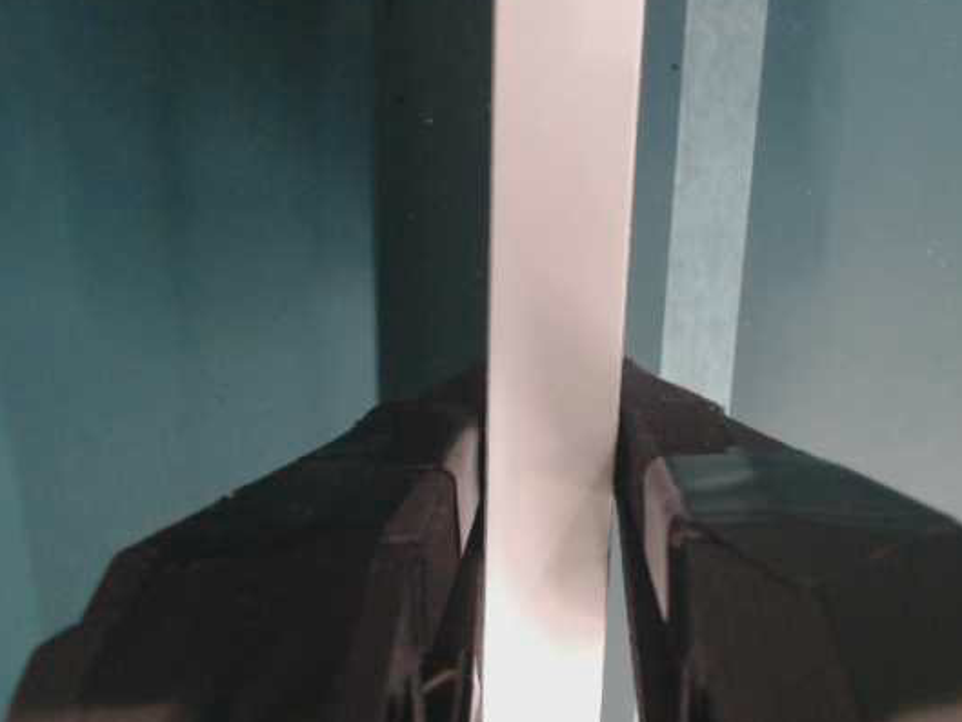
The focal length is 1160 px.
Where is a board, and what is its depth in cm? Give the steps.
Pixel: (566, 191)
Edges: (488, 328), (625, 331)
Span in the image = sqrt((625 - 488)^2 + (331 - 328)^2) = 137 px
Actual span ≈ 1.5 cm
Distance = focal length * actual span / span in the image = 1160 * 1.5 / 137 = 12.7 cm
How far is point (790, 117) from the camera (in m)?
0.178
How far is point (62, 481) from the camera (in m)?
0.201
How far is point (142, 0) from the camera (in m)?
0.171
